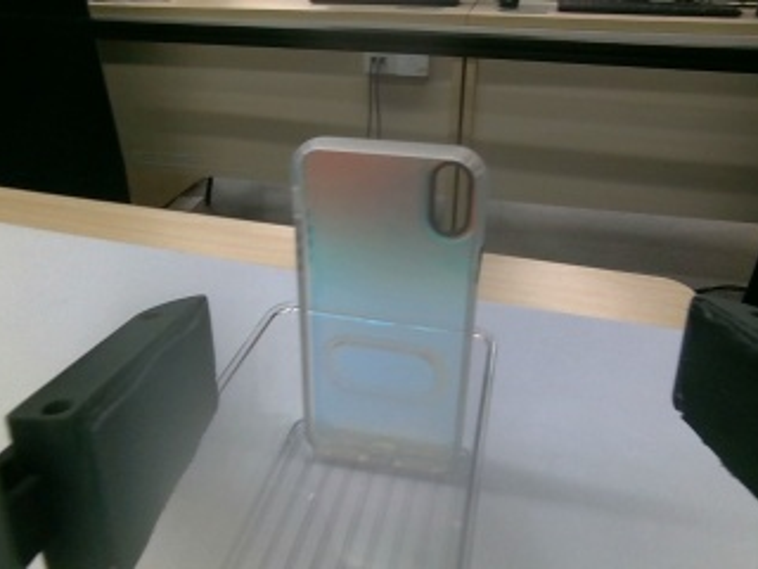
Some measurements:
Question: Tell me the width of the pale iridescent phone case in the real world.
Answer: approx. 7.3 cm

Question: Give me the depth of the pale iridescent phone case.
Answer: approx. 19.4 cm

